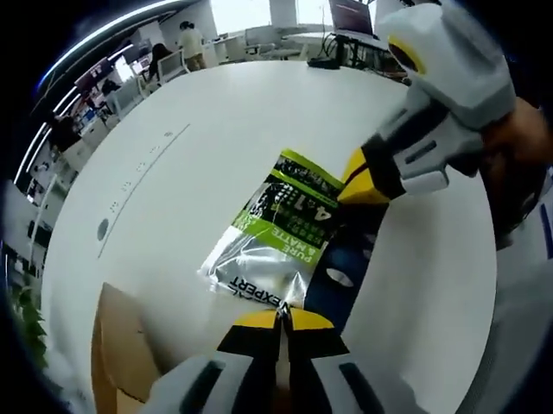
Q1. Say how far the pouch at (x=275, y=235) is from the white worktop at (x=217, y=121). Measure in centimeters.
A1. ~24.0 centimeters.

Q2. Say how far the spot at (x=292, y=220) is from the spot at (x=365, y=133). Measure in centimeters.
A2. ~17.8 centimeters.

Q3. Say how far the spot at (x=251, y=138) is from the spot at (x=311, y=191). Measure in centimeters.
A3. ~12.6 centimeters.

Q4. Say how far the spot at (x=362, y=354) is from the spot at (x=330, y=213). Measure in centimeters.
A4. ~12.9 centimeters.

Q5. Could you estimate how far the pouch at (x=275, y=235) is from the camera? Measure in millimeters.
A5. ~155 millimeters.

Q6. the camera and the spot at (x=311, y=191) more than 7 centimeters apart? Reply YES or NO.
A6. YES.

